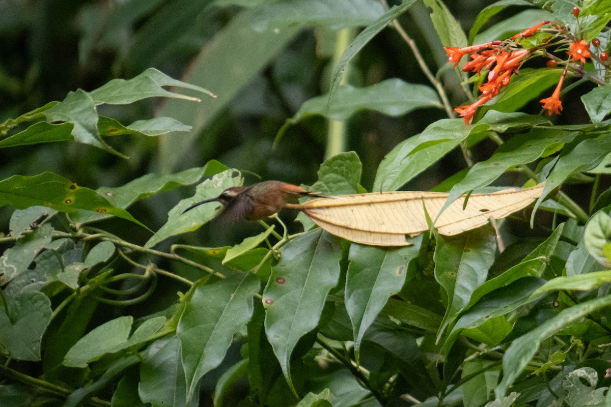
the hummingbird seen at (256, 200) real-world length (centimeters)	9.4
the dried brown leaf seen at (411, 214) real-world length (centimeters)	16.1
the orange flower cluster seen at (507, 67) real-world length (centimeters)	8.5
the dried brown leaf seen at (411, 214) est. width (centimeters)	3.3
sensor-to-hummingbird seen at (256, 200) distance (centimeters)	58.7
